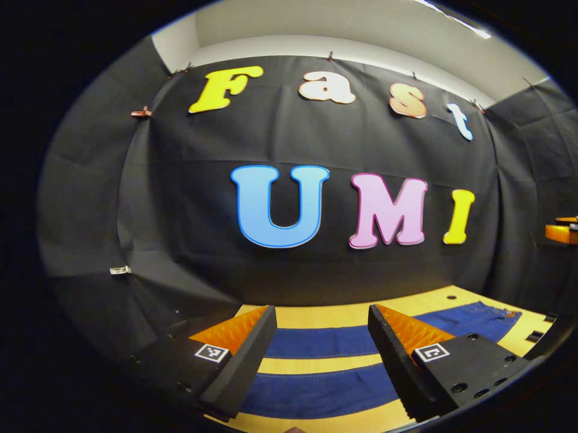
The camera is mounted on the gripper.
<question>What's the camera's distance to point column 377, row 248?</question>
<answer>67.5 cm</answer>
<question>Could you estimate how far point column 255, row 286 is from the camera?</question>
<answer>71.8 cm</answer>
<question>Where in the image can you see the table?</question>
<answer>column 335, row 314</answer>
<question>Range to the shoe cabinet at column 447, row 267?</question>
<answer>No shoe cabinet in this image</answer>
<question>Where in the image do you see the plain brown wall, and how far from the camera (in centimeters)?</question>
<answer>No plain brown wall in this image</answer>
